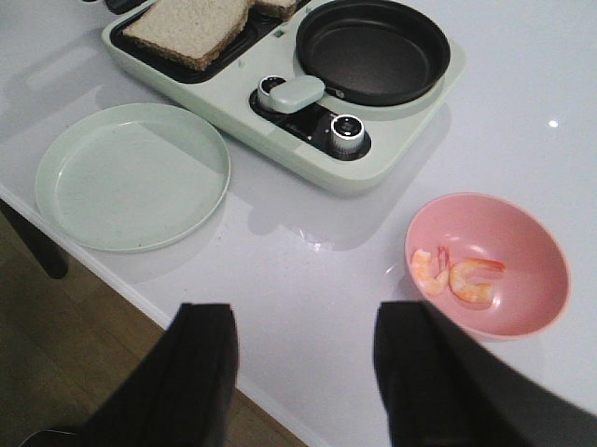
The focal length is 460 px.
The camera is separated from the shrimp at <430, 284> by 407mm.
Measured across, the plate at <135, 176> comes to 181mm.
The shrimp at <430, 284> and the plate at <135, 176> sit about 305mm from each other.
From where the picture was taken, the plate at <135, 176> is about 468mm away.
